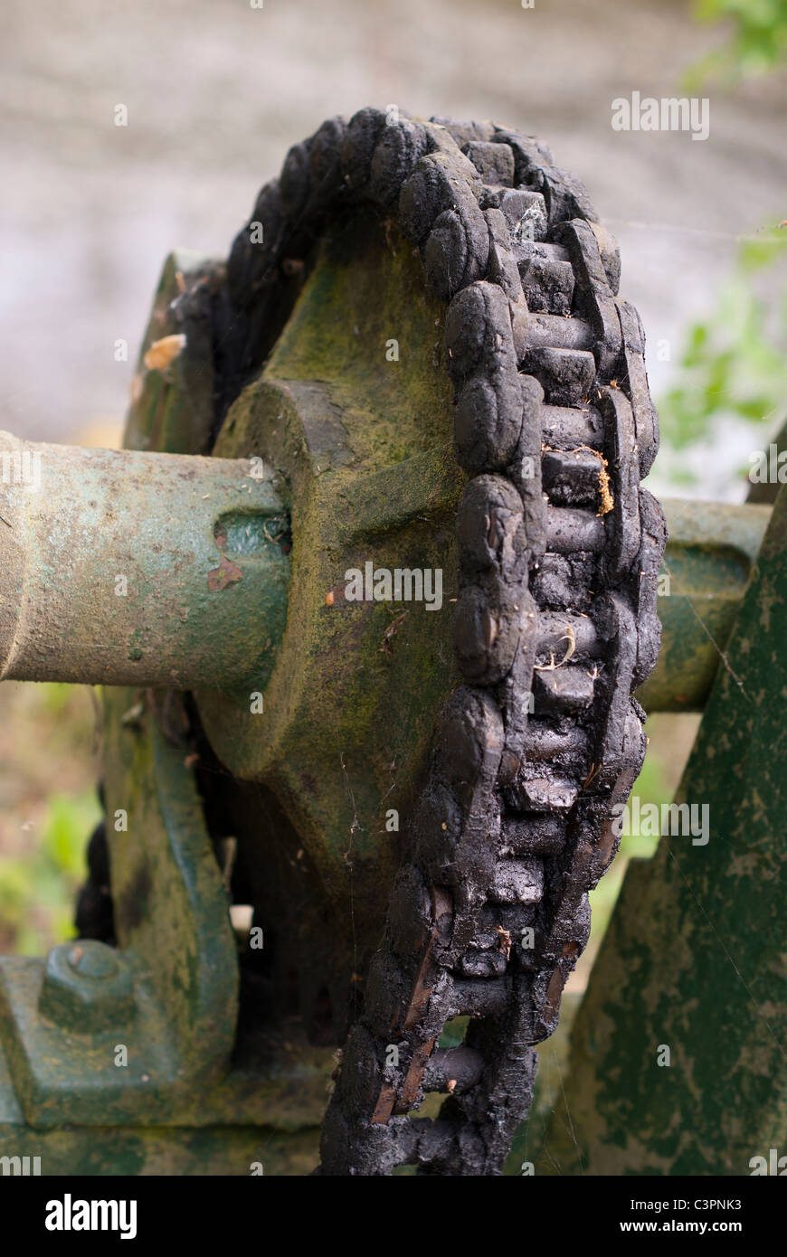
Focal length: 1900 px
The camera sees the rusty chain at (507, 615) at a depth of 65.6 cm.
